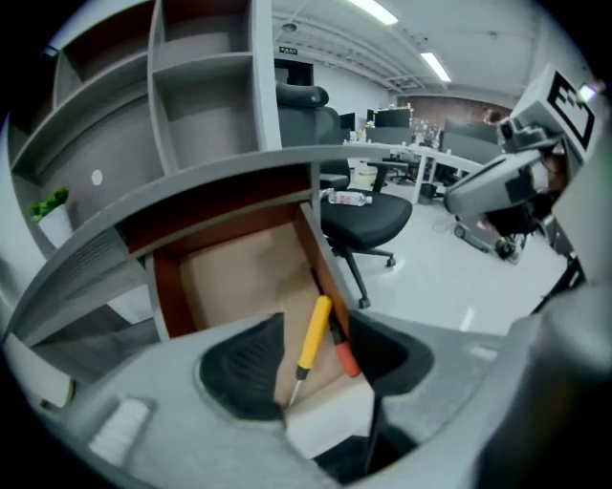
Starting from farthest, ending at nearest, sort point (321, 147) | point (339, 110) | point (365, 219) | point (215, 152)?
1. point (339, 110)
2. point (365, 219)
3. point (215, 152)
4. point (321, 147)

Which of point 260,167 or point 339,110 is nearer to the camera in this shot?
point 260,167

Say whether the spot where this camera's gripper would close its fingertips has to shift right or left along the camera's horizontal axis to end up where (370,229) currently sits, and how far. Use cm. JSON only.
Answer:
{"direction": "right", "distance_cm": 19.5}

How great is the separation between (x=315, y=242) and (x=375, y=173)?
273.3cm

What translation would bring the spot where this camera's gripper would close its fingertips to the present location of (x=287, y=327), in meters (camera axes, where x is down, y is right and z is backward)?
(0.054, -0.038, -0.055)

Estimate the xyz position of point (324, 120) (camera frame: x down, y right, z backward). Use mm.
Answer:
(-713, 80, -697)

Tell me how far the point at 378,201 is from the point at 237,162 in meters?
0.729

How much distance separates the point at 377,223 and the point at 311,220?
0.429 metres

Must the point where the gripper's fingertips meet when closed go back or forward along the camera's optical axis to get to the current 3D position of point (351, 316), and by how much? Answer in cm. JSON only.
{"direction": "back", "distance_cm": 2.6}

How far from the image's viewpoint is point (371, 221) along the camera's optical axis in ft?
1.723

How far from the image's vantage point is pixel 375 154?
0.406 ft

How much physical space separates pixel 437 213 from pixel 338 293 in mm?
2026

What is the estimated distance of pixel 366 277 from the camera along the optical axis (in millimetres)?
830

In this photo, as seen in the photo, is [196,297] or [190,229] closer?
[190,229]

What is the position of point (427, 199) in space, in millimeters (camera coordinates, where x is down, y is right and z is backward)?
(-589, 1601, -1618)

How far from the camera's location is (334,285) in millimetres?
155

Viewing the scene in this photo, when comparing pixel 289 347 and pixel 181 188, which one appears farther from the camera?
pixel 289 347

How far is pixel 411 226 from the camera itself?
48.19 inches

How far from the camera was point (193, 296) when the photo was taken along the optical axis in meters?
0.144

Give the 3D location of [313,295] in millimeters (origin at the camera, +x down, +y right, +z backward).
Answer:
(73, 3, -188)

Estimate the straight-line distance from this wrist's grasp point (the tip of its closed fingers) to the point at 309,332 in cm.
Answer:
7.5

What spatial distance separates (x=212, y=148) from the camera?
0.339 metres

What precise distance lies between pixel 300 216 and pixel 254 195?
2.46 inches

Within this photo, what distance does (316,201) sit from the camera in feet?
0.576

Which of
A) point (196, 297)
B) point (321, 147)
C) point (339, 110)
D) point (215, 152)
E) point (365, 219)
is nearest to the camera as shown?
point (321, 147)

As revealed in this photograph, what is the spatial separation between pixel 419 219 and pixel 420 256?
637 mm

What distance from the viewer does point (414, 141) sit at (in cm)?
134.8
